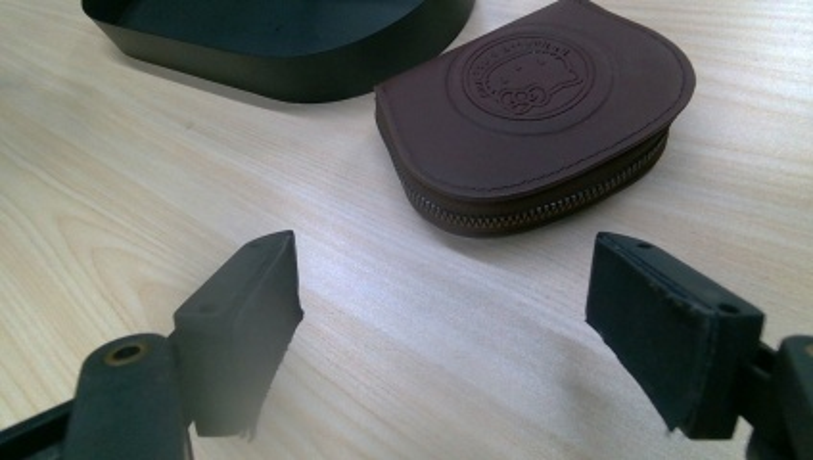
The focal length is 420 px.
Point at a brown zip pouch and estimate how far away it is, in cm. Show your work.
Location: (526, 119)
Edge pixels: (402, 181), (681, 53)
Size in pixels = √((681 - 402)² + (181 - 53)²) = 307 px
True size ≈ 10.7 cm
Depth = focal length · true size / size in pixels = 420 · 10.7 / 307 = 14.6 cm
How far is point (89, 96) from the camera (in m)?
0.273
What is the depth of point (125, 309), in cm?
17.6
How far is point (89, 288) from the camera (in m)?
0.187
